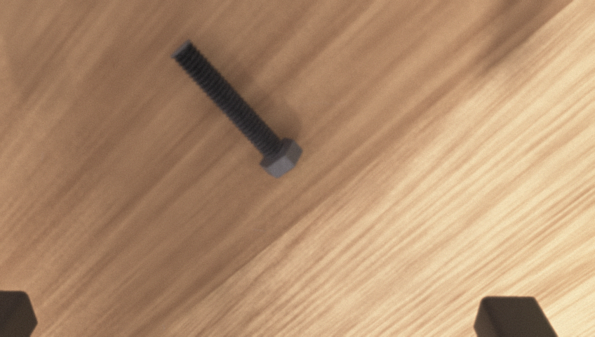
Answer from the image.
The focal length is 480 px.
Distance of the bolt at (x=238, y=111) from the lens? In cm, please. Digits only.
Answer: 10.6
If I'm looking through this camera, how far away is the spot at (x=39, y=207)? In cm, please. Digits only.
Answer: 12.6
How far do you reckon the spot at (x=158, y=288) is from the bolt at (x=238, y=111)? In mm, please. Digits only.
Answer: 66
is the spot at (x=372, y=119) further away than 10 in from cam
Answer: No
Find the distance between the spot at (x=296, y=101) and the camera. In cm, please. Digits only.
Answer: 11.3
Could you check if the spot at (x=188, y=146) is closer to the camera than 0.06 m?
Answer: No
